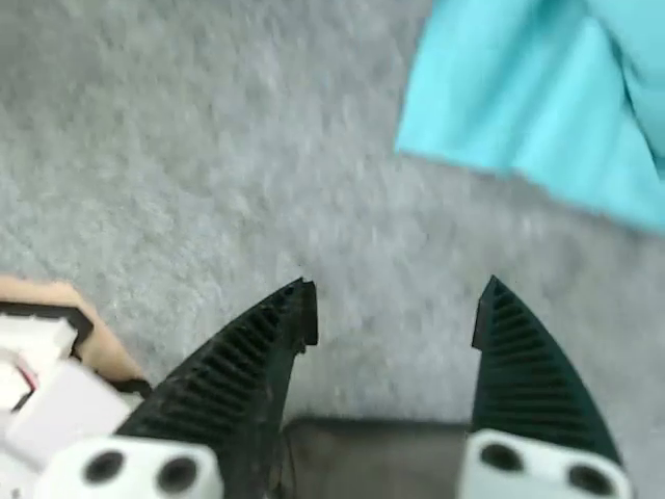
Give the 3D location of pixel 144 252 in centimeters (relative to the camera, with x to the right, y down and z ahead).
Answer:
(-8.0, 0.4, 20.8)

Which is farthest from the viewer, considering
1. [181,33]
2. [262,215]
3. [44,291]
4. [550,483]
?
[44,291]

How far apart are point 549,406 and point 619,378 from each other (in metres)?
0.168

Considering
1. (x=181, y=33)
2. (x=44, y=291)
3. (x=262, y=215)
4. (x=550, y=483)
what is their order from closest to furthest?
(x=550, y=483)
(x=181, y=33)
(x=262, y=215)
(x=44, y=291)

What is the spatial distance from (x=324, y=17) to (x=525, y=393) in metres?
0.128

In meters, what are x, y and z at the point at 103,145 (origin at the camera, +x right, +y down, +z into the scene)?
(-0.087, -0.038, 0.185)

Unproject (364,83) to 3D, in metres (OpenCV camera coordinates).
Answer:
(0.013, -0.055, 0.165)

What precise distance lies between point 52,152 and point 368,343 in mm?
157

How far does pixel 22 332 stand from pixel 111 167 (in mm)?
96

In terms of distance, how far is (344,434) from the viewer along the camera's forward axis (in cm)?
24.0

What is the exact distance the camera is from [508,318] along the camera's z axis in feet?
0.375

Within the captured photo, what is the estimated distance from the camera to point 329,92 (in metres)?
0.167

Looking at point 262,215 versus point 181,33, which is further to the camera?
point 262,215

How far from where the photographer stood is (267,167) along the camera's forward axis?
18.4 cm

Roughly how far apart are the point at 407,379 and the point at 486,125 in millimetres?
129

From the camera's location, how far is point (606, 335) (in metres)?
0.209

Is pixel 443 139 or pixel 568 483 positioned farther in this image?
pixel 443 139

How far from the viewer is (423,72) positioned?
15.7cm

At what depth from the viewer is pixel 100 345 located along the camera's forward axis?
0.795 ft

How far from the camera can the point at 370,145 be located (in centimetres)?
17.5

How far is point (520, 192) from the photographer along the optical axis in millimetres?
180

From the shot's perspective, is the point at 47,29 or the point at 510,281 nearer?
the point at 47,29

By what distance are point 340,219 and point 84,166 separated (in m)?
0.105
